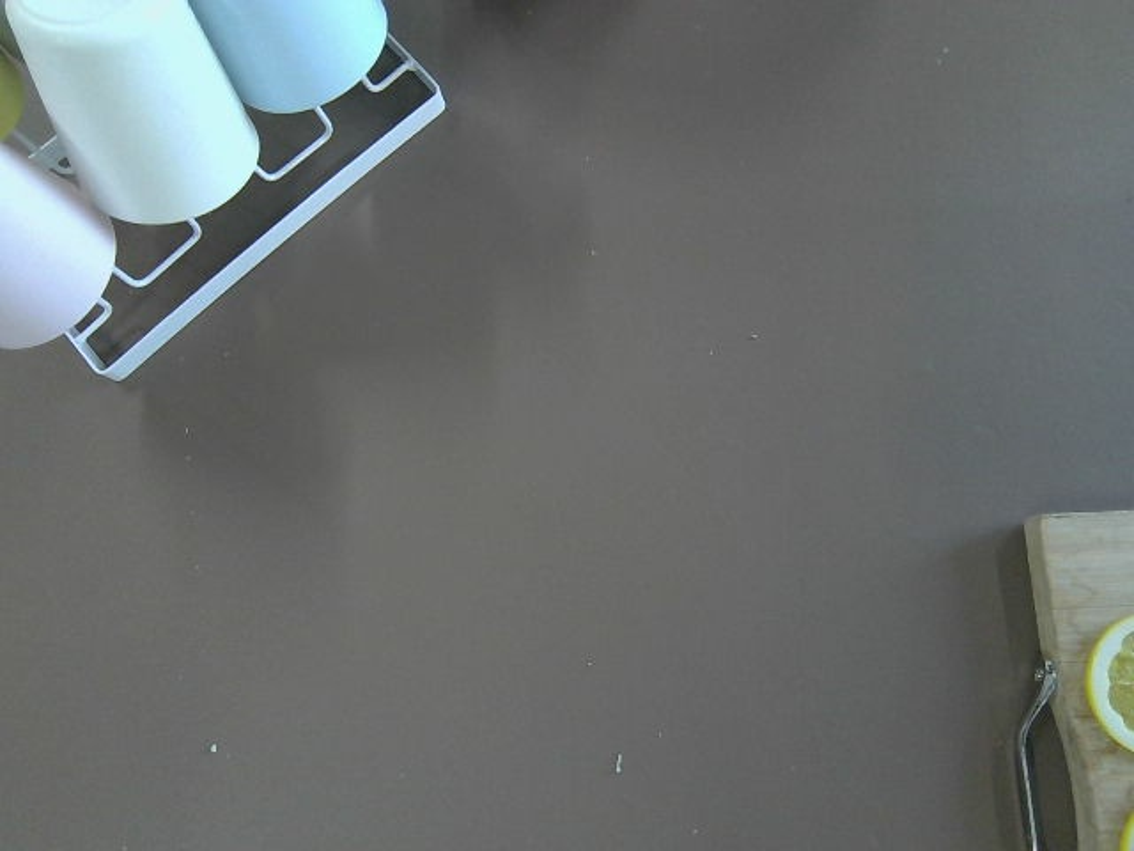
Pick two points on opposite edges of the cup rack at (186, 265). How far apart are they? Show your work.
True span ~ 22.8 cm
Edges: (71, 342), (410, 56)
Span in pixels = sqrt((410 - 71)**2 + (342 - 56)**2) = 444 px
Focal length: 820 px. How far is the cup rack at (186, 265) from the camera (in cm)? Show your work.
Depth = focal length * true span / span in pixels = 820 * 22.8 / 444 = 42.1 cm
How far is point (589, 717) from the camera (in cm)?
36.8
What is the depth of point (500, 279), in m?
0.415
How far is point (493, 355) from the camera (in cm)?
40.7
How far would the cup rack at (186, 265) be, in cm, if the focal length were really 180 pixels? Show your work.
Depth = focal length * true span / span in pixels = 180 * 22.8 / 444 = 9.2 cm
